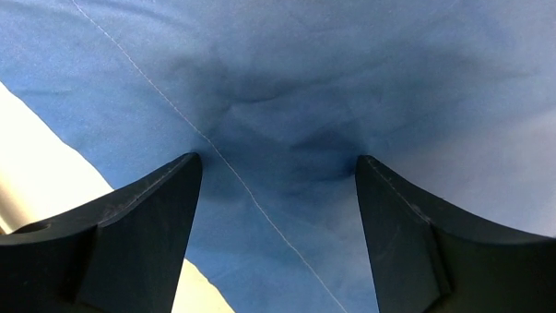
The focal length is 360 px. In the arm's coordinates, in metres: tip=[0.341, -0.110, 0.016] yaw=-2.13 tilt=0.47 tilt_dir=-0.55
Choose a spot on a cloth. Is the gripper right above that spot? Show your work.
Cloth: pixel (283, 36)
Spot straight below the gripper: (277, 162)
Error right in the image ≈ 0.003 m
Error up in the image ≈ 0.052 m
Image right, in the arm's axes = (cos(yaw), sin(yaw)) = (cos(-2.13), sin(-2.13)) = (-0.531, -0.848)
Image up, in the arm's axes = (-sin(yaw), cos(yaw)) = (0.848, -0.531)
Move = error right * image right + error up * image up = 0.003 * (-0.531, -0.848) + 0.052 * (0.848, -0.531) = (0.043, -0.030) m
Goal = tip + move = (0.341, -0.110) + (0.043, -0.030) = (0.384, -0.140) m
Distance to move = sqrt(0.043^2 + (-0.030)^2) = 0.052 m
Lined up (within 0.02 m)? 0.052 >= 0.02, so no
